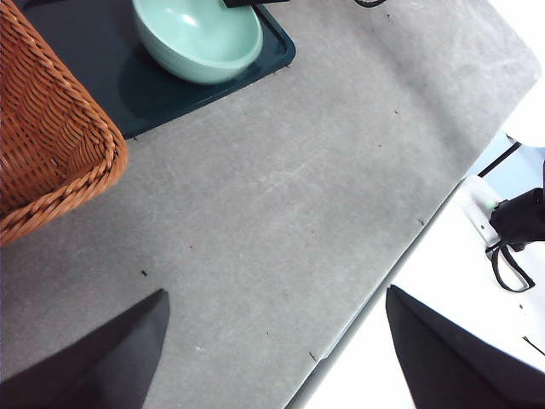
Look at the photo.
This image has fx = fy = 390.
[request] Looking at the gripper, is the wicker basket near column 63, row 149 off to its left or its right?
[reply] Left.
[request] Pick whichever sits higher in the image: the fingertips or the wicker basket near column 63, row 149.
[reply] The wicker basket near column 63, row 149.
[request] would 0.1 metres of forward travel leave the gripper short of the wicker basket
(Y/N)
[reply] Y.
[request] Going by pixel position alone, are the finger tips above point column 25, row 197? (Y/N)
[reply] N.
